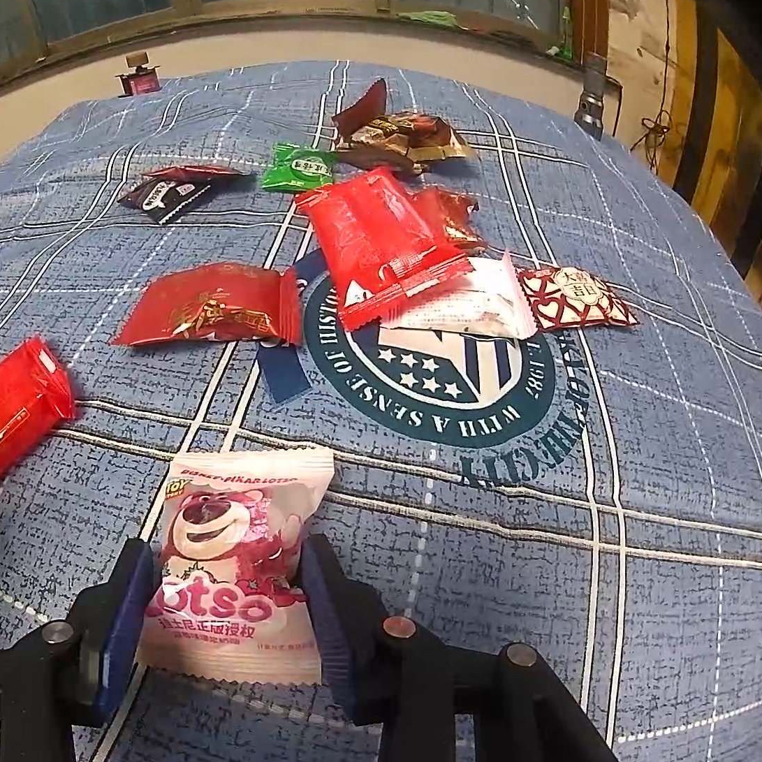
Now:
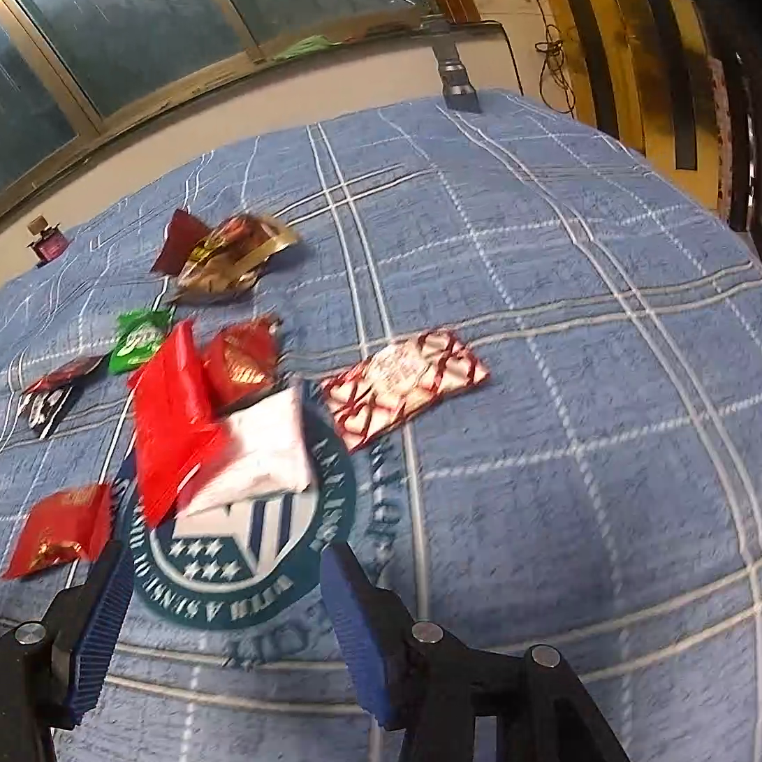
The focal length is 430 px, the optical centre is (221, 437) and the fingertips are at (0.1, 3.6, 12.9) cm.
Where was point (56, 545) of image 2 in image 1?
[231, 311]
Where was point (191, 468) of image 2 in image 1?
[428, 280]
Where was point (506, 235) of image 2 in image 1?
[635, 242]
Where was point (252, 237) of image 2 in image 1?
[435, 136]
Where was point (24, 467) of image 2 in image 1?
[129, 246]
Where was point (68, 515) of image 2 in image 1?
[243, 286]
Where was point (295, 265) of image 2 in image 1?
[460, 177]
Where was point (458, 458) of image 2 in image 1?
[619, 370]
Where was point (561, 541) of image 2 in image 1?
[686, 455]
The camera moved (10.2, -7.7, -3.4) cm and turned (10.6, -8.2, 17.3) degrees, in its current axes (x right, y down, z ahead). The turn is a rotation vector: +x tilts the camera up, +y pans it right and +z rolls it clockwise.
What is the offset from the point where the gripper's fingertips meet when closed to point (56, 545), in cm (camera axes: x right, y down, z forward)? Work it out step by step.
Same point in image 1: (231, 311)
Lens distortion: small
With the camera's turn undone = (231, 311) rotated by (-10.6, 8.2, -17.3) degrees = (266, 386)
Parallax in x = 266 - 56 = 210 px
Pixels from centre = 266 - 221 = 45 px
Depth = (focal length · move right - pixels from centre · move ahead) / parallax = (430 · 10.2 - 45 · (-3.4)) / 210 = (4386 - (-153)) / 210 = 4539 / 210 = 21.6 cm
Right of the camera ≈ -9.0 cm
Down from the camera ≈ 5.8 cm
Offset = (right, down, depth) - fingertips = (-9.0, 5.8, 21.6) - (0.1, 3.6, 12.9) = (-9.1, 2.2, 8.7) cm
Is that point where the fingertips would close? no
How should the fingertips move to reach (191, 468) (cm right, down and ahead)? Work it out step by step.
Same point in image 1: (428, 280)
Lens distortion: noticeable, but triangulation still works here
With the camera's turn undone = (428, 280) rotated by (-10.6, 8.2, -17.3) degrees = (446, 293)
Parallax in x = 446 - 191 = 255 px
Pixels from centre = 446 - 221 = 225 px
Depth = (focal length · move right - pixels from centre · move ahead) / parallax = (430 · 10.2 - 225 · (-3.4)) / 255 = (4386 - (-765)) / 255 = 5151 / 255 = 20.2 cm
Right of the camera = (x - centre x) · depth / focal length = (191 - 221) · 20.2 / 430 = -1.4 cm
Down from the camera = (y - centre y) · depth / focal length = (468 - 437) · 20.2 / 430 = 1.5 cm
Offset = (right, down, depth) - fingertips = (-1.4, 1.5, 20.2) - (0.1, 3.6, 12.9) = (-1.5, -2.1, 7.3) cm
Is that point where the fingertips would close? no
